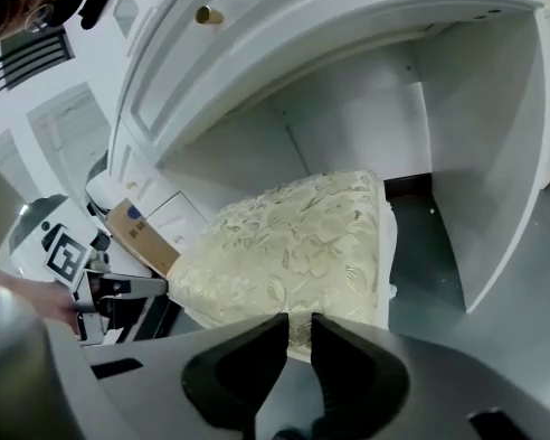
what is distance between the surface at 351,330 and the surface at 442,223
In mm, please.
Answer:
about 749 millimeters
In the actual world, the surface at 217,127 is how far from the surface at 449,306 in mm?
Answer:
about 878 millimeters
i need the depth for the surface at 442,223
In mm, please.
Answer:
about 480 millimeters
